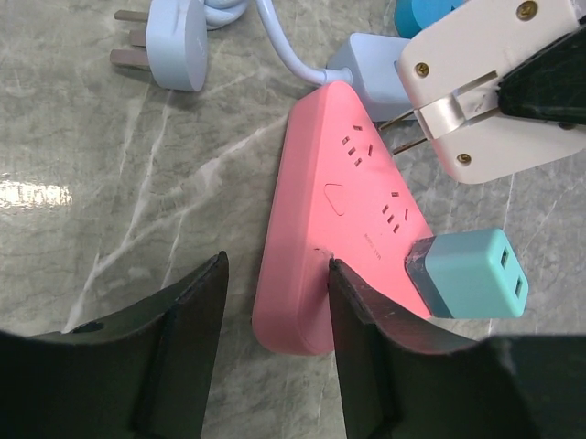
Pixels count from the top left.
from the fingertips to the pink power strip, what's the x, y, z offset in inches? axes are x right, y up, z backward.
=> [1.2, 1.0, -0.7]
